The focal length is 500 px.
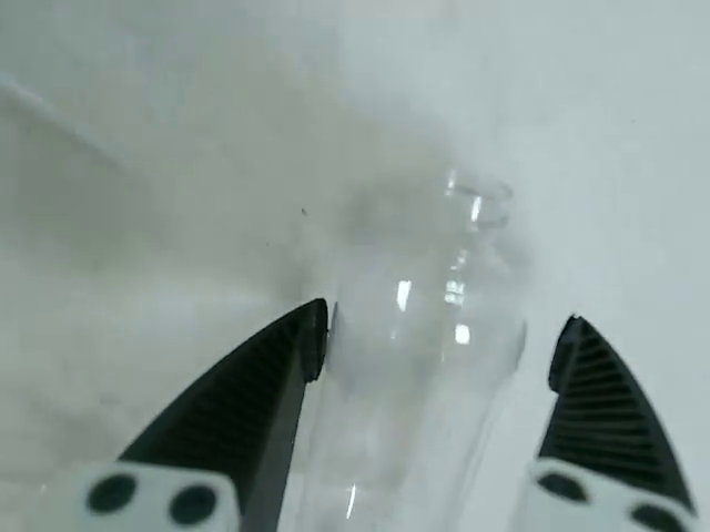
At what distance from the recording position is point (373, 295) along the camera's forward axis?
136mm

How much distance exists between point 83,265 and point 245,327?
4.5cm

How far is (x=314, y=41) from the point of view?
0.115m

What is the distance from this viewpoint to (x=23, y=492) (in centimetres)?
15.9

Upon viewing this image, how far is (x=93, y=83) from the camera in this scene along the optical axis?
0.382 feet

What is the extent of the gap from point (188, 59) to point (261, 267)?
53 mm

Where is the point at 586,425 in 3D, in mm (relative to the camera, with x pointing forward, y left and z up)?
(90, -39, -28)

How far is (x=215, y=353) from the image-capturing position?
142mm

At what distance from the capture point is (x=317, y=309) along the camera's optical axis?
12.6cm

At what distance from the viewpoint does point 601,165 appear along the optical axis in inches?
4.94

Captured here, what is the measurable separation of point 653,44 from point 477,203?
0.175 feet

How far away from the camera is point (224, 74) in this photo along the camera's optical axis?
11.7 cm

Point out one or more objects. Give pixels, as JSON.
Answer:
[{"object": "uncapped bottle", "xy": [427, 367]}]

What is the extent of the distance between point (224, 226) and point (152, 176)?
0.068ft

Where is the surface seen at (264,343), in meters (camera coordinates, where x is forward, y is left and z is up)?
(0.114, 0.023, -0.017)
